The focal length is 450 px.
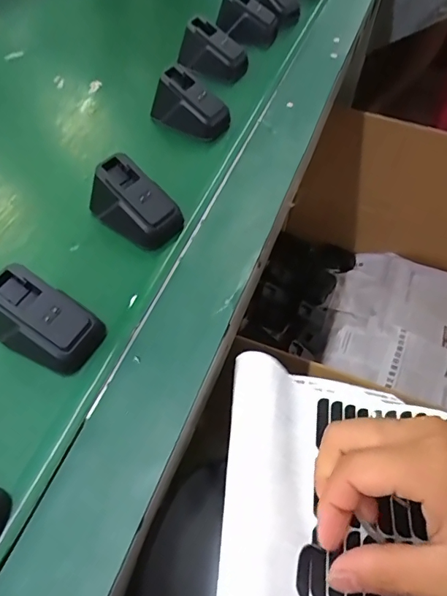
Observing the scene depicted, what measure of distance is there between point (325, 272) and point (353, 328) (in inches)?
5.24

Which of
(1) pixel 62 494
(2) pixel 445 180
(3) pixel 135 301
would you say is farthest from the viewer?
(2) pixel 445 180

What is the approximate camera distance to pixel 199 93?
15.69 inches

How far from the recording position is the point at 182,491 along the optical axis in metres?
0.26

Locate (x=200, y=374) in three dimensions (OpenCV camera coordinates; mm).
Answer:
(-14, 47, 273)

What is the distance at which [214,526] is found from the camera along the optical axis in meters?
0.23

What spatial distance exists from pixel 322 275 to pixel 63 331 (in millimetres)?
683

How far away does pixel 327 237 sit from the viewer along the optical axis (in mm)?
923

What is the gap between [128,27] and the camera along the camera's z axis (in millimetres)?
1095

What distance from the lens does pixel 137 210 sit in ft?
1.06

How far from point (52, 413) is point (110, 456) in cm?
5.1

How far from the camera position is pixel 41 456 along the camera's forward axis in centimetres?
25.0

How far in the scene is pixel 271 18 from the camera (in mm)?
511

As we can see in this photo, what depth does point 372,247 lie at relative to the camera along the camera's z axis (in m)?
0.91

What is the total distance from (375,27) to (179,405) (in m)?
0.94

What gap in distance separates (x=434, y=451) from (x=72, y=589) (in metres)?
0.18

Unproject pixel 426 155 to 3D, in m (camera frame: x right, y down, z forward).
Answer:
(0.324, -0.226, 0.714)

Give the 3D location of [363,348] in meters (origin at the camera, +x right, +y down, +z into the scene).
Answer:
(0.240, 0.087, 0.769)

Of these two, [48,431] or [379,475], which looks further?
[48,431]

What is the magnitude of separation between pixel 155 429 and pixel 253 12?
47.3cm

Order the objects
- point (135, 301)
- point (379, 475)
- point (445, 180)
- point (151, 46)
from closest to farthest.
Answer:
point (379, 475) → point (135, 301) → point (445, 180) → point (151, 46)

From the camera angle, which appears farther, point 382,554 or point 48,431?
point 48,431
